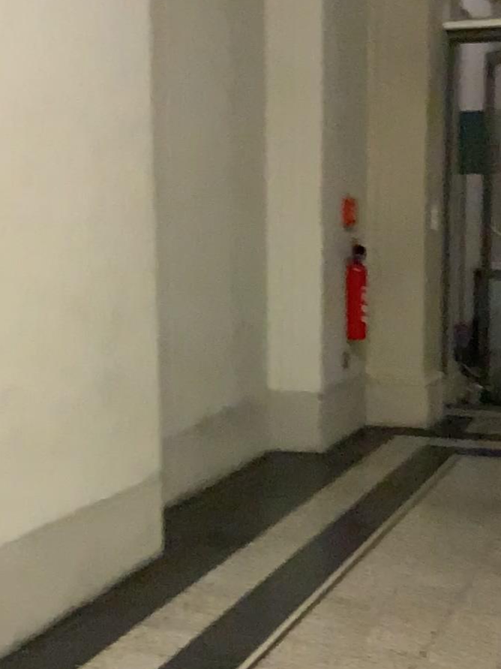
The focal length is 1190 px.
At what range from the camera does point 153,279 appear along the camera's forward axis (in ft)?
13.2

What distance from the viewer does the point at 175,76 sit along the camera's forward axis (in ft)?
14.4

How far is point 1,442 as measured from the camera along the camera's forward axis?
3220mm

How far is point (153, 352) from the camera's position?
406 cm

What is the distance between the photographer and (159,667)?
10.3 ft

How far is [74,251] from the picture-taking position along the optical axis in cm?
355

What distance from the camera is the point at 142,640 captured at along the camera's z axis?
334cm

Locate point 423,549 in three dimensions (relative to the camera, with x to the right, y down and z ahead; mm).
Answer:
(609, 759, 4133)

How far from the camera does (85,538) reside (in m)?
3.67

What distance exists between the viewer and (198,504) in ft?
15.8
